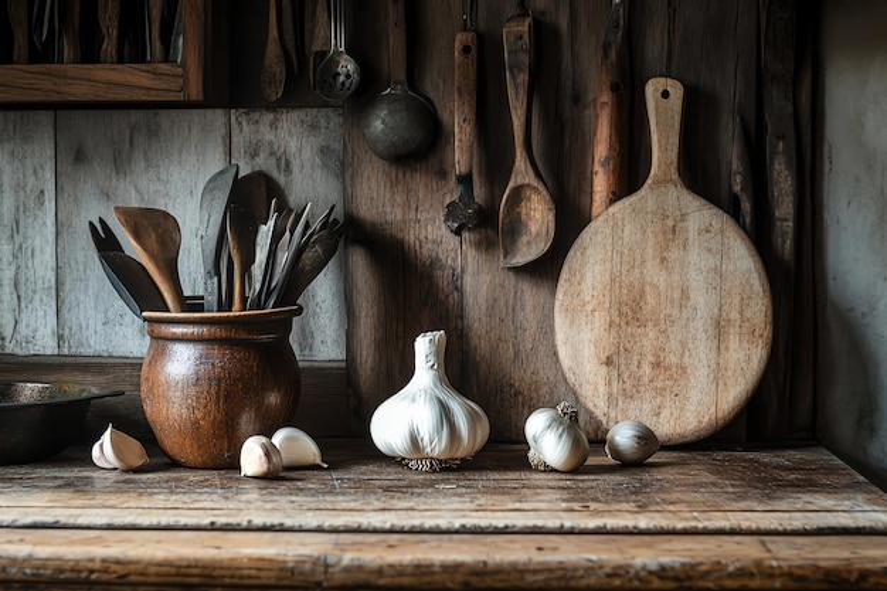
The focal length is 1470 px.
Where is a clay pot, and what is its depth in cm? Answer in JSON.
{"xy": [217, 381], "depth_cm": 144.9}
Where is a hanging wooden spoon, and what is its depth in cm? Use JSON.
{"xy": [524, 176], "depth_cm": 158.7}
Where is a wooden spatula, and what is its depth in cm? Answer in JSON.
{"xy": [156, 248], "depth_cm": 148.5}
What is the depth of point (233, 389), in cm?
145.3
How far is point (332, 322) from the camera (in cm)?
166.8
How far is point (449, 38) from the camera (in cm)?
161.2
